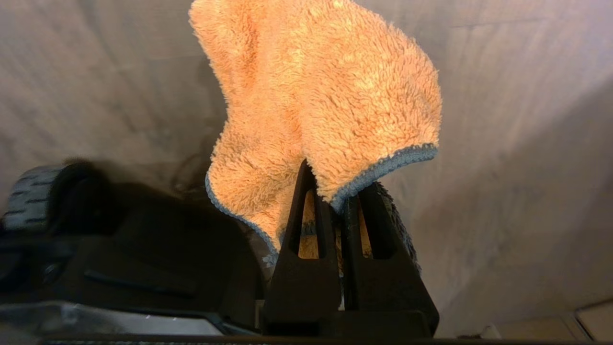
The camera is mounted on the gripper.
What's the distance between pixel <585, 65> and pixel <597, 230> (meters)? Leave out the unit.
0.462
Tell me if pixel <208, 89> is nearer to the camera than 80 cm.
Yes
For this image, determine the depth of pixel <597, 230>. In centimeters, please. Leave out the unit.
67.9
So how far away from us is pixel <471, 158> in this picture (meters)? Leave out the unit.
0.507
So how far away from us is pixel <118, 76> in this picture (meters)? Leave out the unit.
0.392
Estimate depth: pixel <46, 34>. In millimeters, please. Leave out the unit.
355
